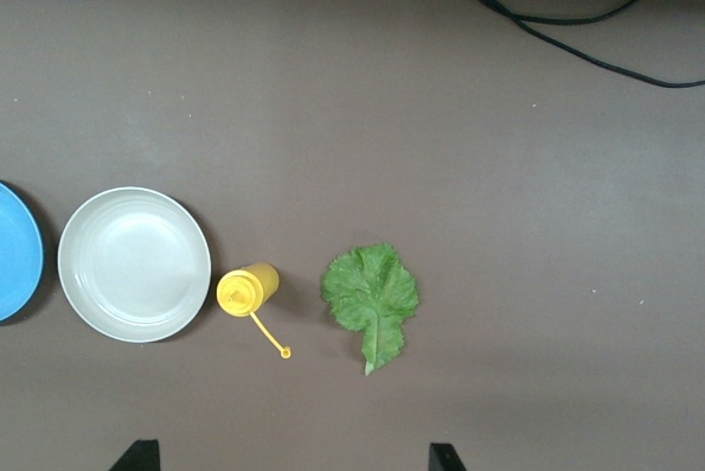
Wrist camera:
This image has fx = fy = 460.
In pixel coordinates, is x of the lettuce leaf minus x of the yellow squeeze bottle at (245, 287) positive or negative? -> Positive.
If a robot asked for the leftmost of the lettuce leaf and the yellow squeeze bottle at (245, 287) picked the lettuce leaf, did it make a mistake? -> Yes.
